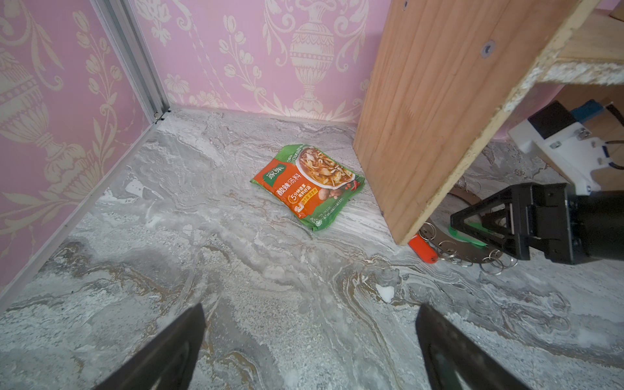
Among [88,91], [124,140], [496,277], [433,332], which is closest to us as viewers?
[433,332]

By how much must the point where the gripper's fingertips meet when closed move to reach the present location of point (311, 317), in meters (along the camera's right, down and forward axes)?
(0.003, 0.072, 0.134)

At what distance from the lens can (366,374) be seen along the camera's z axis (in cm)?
20.3

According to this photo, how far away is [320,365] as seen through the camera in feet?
0.670

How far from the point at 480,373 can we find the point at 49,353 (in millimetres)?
320

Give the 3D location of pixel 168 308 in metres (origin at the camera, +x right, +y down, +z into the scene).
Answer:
(-0.143, 0.112, 0.223)

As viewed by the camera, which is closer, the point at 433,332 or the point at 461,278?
the point at 433,332

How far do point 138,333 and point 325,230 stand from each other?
0.219 meters

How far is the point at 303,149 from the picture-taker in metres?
0.374

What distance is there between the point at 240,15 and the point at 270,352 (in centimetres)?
45.8

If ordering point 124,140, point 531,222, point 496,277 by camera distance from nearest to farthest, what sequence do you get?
point 531,222, point 496,277, point 124,140

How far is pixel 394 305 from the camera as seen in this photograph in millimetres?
243

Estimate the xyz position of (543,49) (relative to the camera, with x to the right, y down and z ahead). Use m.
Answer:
(0.136, -0.077, 0.127)

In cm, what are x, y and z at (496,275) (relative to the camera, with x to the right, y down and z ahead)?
(23.6, 9.9, 27.6)

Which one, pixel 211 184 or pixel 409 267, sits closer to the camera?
pixel 409 267

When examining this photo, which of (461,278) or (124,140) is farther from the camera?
(124,140)

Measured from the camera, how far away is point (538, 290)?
0.268 m

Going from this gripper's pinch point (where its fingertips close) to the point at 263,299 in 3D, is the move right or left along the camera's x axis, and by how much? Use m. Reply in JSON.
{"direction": "left", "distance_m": 0.049}

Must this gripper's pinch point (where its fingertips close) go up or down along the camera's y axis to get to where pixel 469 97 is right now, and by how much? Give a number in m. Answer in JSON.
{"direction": "up", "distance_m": 0.117}

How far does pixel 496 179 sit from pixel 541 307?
211mm

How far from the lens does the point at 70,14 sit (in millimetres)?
309

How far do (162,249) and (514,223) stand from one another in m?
0.373

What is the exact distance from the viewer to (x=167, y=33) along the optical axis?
0.395 m

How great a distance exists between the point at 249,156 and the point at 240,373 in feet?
0.911

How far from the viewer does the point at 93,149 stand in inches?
14.11

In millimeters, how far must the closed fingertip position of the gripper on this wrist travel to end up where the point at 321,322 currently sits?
153

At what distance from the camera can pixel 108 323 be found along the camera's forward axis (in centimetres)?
21.0
